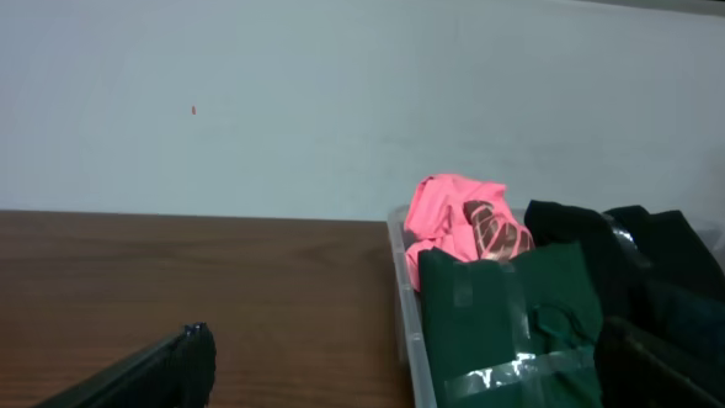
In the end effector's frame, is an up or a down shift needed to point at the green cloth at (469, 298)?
Down

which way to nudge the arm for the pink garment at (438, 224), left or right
Right

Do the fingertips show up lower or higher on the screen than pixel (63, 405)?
Higher

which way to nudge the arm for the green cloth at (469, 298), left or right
Right

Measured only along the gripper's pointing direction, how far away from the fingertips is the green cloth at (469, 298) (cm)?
About 14.8 centimetres

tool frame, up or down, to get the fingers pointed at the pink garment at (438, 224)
Down

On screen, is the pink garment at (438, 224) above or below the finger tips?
Above

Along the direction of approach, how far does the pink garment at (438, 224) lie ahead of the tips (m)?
About 0.251 metres

